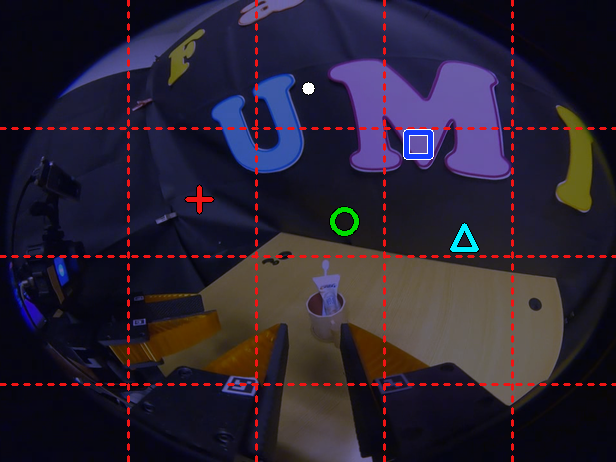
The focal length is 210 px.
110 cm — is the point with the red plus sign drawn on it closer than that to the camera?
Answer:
yes
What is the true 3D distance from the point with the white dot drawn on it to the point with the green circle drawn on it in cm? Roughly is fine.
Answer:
42
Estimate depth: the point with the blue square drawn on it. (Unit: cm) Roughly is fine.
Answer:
33
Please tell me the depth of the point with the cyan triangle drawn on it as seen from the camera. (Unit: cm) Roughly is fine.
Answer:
40
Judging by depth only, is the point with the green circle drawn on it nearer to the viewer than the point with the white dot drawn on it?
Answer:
no
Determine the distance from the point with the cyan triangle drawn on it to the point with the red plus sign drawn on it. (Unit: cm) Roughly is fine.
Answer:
93
